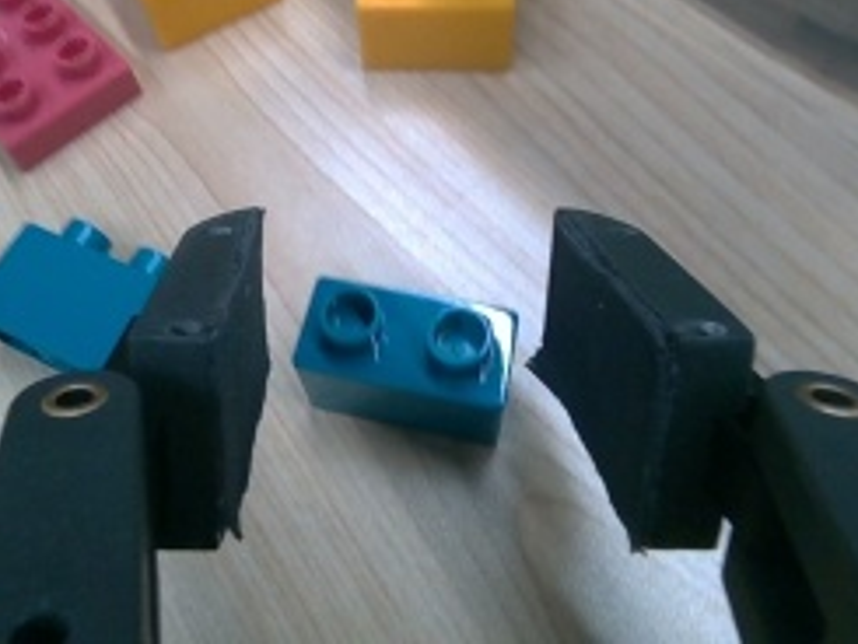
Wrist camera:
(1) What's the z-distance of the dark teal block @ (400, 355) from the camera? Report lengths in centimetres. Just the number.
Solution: 11.2
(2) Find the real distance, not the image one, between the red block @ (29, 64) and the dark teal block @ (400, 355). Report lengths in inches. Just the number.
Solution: 4.3
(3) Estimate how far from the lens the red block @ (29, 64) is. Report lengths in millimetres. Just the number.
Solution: 167
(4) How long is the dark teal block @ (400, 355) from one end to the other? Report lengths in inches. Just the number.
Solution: 1.2
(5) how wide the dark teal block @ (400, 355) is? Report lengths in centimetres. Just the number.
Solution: 2.1
